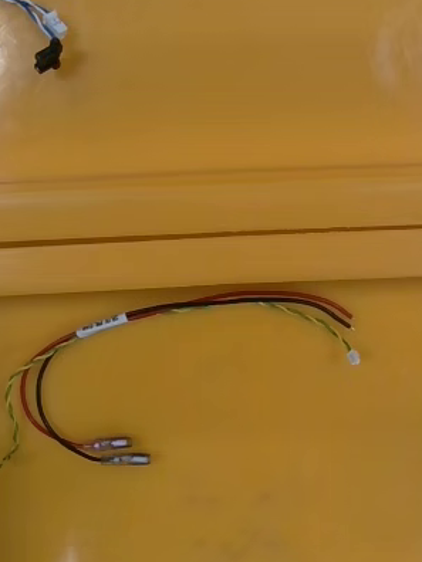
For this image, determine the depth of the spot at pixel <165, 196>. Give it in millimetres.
176 mm
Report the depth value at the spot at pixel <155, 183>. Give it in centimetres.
23.7 cm
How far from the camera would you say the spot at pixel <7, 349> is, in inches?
9.9 in
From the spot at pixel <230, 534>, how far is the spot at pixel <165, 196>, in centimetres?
17.5 cm
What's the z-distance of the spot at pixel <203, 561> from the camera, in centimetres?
26.7 cm
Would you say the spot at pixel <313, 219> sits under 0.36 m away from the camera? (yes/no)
Yes
